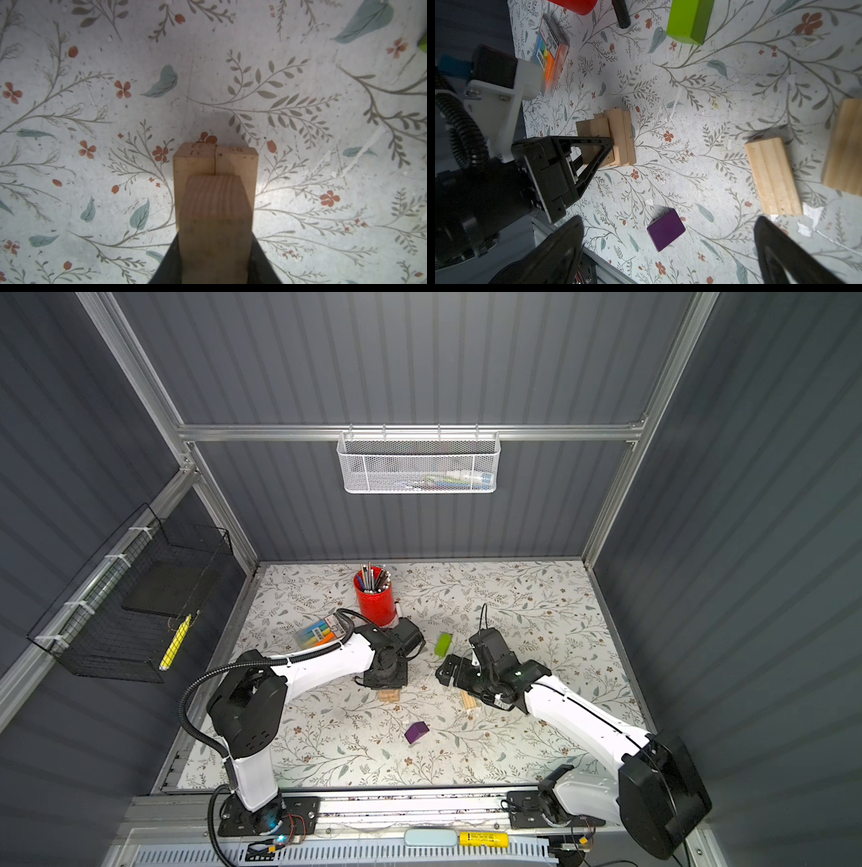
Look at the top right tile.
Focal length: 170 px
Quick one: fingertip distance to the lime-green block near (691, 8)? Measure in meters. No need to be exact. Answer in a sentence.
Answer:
The separation between the fingertips and the lime-green block near (691, 8) measures 0.16 m.
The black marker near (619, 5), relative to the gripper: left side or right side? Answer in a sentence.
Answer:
The side of the gripper that the black marker near (619, 5) is on is the left.
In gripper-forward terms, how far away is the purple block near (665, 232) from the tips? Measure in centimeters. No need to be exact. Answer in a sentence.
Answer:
The forward offset of the purple block near (665, 232) from the gripper's fingertips along the gripper's axis is 8 cm.
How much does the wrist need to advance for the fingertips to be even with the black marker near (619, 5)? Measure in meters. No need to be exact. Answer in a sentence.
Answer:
Along the gripper's pointing direction, the black marker near (619, 5) lies ahead of the fingertips by 0.21 m.
